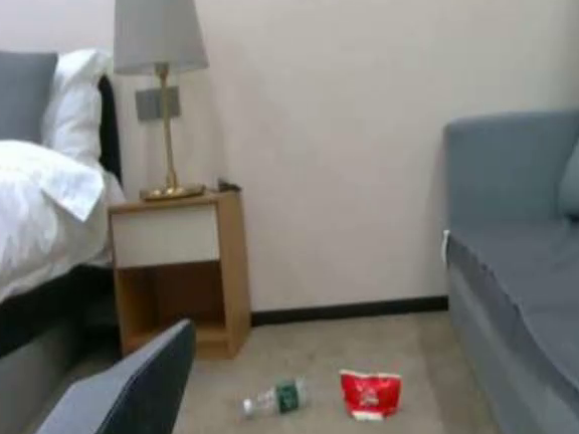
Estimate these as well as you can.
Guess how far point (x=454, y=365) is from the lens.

1.48 meters

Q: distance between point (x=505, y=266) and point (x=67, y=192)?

1.22 meters

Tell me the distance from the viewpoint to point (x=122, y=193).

2.08 meters

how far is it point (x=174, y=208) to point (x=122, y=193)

0.43 meters

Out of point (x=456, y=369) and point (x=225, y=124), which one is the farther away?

Point (x=225, y=124)

